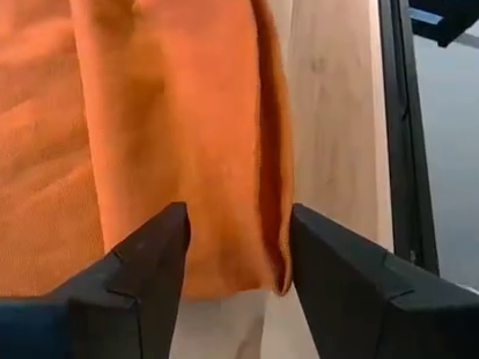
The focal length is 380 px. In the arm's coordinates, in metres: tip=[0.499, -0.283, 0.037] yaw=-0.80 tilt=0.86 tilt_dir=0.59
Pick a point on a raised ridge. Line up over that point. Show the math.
Raised ridge: at (220, 176)
Spot straight below the gripper: (213, 245)
Offset right in the picture ≈ 0.002 m
Offset up in the picture ≈ 0.023 m
Picture right, in the arm's axes = (cos(yaw), sin(yaw)) = (cos(-0.80), sin(-0.80)) = (0.697, -0.717)
Picture up, in the arm's axes = (-sin(yaw), cos(yaw)) = (0.717, 0.697)
Move = offset right × picture right + offset up × picture up = 0.002 × (0.697, -0.717) + 0.023 × (0.717, 0.697) = (0.018, 0.015) m
Target = tip + move = (0.499, -0.283) + (0.018, 0.015) = (0.517, -0.268) m
Distance to move = √(0.018² + 0.015²) = 0.023 m
Already lined up (within 0.02 m)? 0.023 ≥ 0.02, so no
